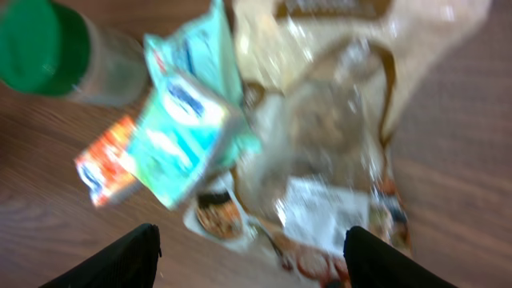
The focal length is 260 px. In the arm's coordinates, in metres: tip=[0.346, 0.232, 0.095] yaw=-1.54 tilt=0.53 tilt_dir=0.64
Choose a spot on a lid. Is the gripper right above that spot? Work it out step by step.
Lid: pixel (45, 45)
Where the gripper would land: (297, 191)
Gap right in the image ≈ -0.144 m
Gap up in the image ≈ 0.095 m
Image right, in the arm's axes = (cos(yaw), sin(yaw)) = (cos(-1.54), sin(-1.54)) = (0.031, -1.000)
Image up, in the arm's axes = (-sin(yaw), cos(yaw)) = (1.000, 0.031)
Move = gap right × image right + gap up × image up = -0.144 × (0.031, -1.000) + 0.095 × (1.000, 0.031) = (0.091, 0.147) m
Target = tip + move = (0.346, 0.232) + (0.091, 0.147) = (0.437, 0.379) m
Distance to move = √(0.091² + 0.147²) = 0.173 m
Lined up (within 0.02 m)? 0.173 ≥ 0.02, so no
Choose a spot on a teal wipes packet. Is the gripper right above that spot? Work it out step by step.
Teal wipes packet: pixel (196, 52)
Where the gripper would land: (297, 191)
Gap right in the image ≈ -0.067 m
Gap up in the image ≈ 0.099 m
Image right, in the arm's axes = (cos(yaw), sin(yaw)) = (cos(-1.54), sin(-1.54)) = (0.031, -1.000)
Image up, in the arm's axes = (-sin(yaw), cos(yaw)) = (1.000, 0.031)
Move = gap right × image right + gap up × image up = -0.067 × (0.031, -1.000) + 0.099 × (1.000, 0.031) = (0.097, 0.070) m
Target = tip + move = (0.346, 0.232) + (0.097, 0.070) = (0.443, 0.302) m
Distance to move = √(0.097² + 0.070²) = 0.120 m
Lined up (within 0.02 m)? 0.120 ≥ 0.02, so no
